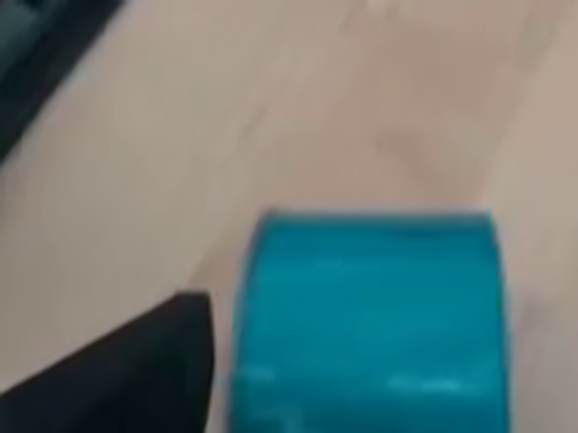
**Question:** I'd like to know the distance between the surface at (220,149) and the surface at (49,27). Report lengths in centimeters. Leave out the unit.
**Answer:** 6

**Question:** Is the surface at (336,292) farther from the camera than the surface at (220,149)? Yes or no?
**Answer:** no

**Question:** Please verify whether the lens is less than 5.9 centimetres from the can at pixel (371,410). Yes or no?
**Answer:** no

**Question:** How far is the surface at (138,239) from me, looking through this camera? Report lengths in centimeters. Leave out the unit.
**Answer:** 19

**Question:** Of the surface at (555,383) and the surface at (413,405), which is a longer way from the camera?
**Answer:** surface at (555,383)

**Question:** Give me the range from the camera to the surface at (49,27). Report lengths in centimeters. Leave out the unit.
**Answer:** 22

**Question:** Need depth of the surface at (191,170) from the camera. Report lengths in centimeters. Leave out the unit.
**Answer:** 19

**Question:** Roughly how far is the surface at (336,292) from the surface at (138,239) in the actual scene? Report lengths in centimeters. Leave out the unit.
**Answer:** 8

